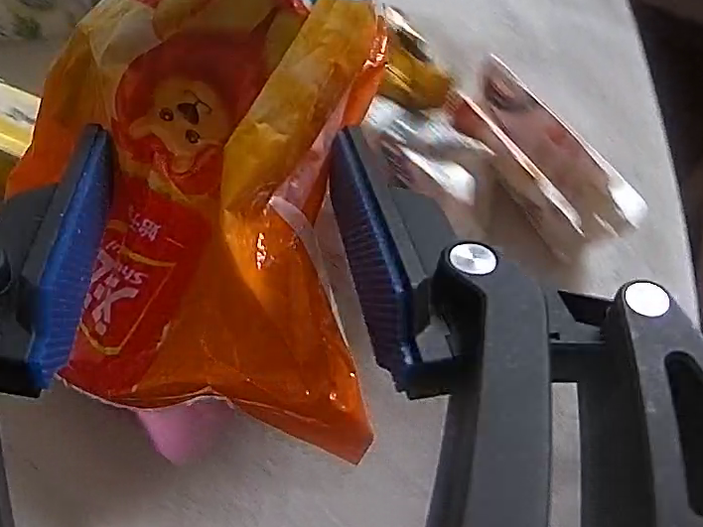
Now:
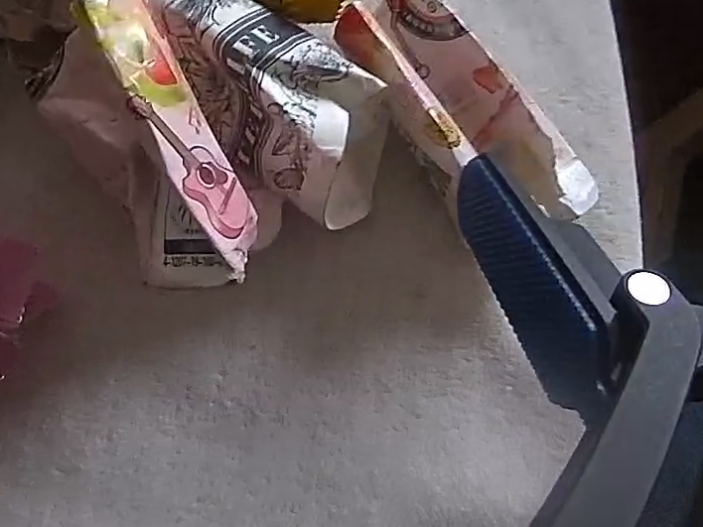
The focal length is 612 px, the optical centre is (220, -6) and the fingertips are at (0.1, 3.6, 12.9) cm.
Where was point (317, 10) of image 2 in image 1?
[432, 100]
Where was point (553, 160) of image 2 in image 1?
[611, 186]
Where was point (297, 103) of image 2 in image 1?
[436, 169]
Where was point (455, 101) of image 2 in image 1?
[536, 153]
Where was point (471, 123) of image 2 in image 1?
[549, 168]
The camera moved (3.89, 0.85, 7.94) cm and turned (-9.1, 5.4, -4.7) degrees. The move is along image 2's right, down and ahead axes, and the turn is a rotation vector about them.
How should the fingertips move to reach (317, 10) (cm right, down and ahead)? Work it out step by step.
In image 1: (432, 100)
Lens distortion: too large to triangulate
Estimated depth ≈ 19.7 cm
Right of the camera = (x - centre x) * depth / focal length = (317 - 220) * 19.7 / 612 = 3.1 cm
Down from the camera = (y - centre y) * depth / focal length = (10 - (-6)) * 19.7 / 612 = 0.5 cm
Offset = (right, down, depth) - fingertips = (3.1, 0.5, 19.7) - (0.1, 3.6, 12.9) = (3.0, -3.1, 6.8) cm
If I closed now, would that point be between the fingertips? no
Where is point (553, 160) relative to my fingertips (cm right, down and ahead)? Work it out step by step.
In image 1: (611, 186)
Lens distortion: too large to triangulate
Estimated depth ≈ 17.0 cm
Right of the camera ≈ 10.7 cm
Down from the camera ≈ 5.3 cm
Offset = (right, down, depth) - fingertips = (10.7, 5.3, 17.0) - (0.1, 3.6, 12.9) = (10.6, 1.7, 4.1) cm
If I closed now, would that point be between the fingertips? no
